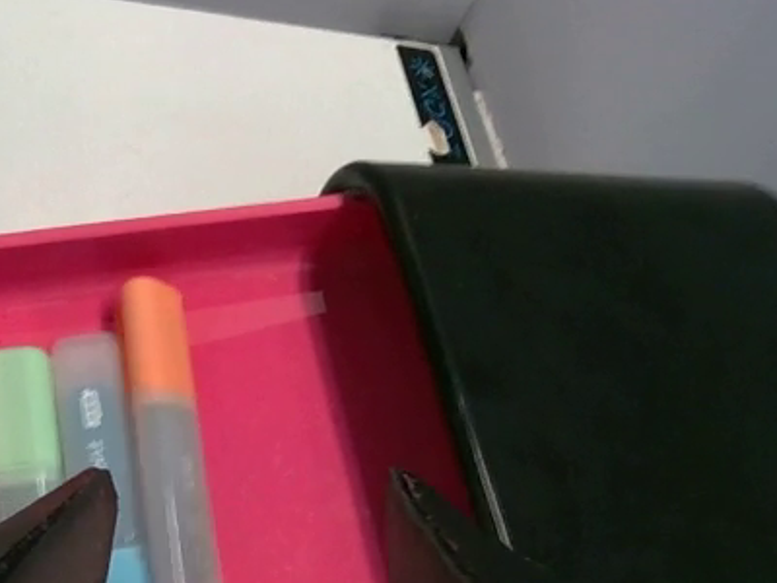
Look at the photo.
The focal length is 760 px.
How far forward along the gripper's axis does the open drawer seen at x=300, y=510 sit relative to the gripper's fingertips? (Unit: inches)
1.9 in

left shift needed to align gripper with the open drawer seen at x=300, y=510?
no

